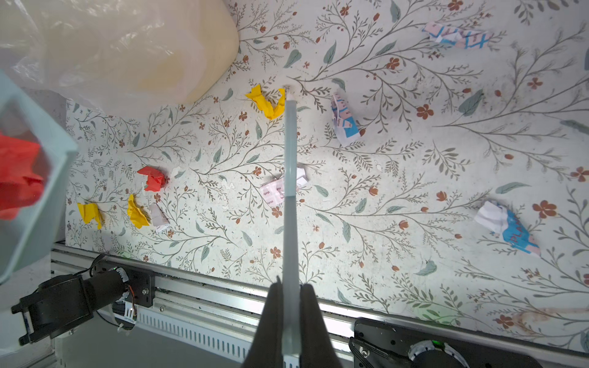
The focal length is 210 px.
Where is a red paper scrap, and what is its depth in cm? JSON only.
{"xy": [156, 179], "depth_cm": 41.3}
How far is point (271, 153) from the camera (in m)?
0.35
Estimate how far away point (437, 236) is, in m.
0.26
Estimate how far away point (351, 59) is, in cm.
30.2
